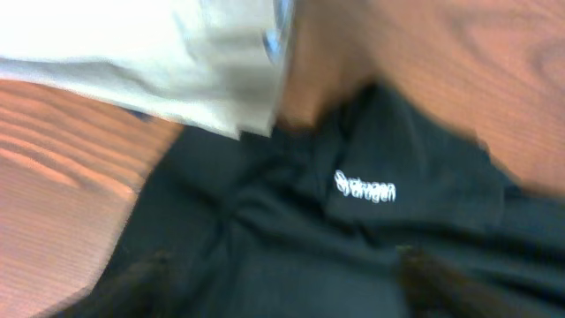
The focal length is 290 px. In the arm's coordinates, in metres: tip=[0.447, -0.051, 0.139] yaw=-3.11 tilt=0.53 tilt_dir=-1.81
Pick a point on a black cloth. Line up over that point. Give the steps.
Black cloth: at (281, 215)
Going straight down, the gripper lands at: (256, 209)
Error right in the picture ~ 0.021 m
Error up in the picture ~ -0.006 m
Picture right, in the arm's axes = (cos(yaw), sin(yaw)) = (cos(-3.11), sin(-3.11)) = (-1.000, -0.032)
Picture up, in the arm's axes = (-sin(yaw), cos(yaw)) = (0.032, -1.000)
Move = error right * picture right + error up * picture up = 0.021 * (-1.000, -0.032) + (-0.006) * (0.032, -1.000) = (-0.021, 0.005) m
Goal = tip + move = (0.447, -0.051) + (-0.021, 0.005) = (0.426, -0.046) m
Length of the move = sqrt((-0.021)**2 + 0.005**2) = 0.022 m
Lined up already (within 0.02 m)? 0.022 >= 0.02, so no
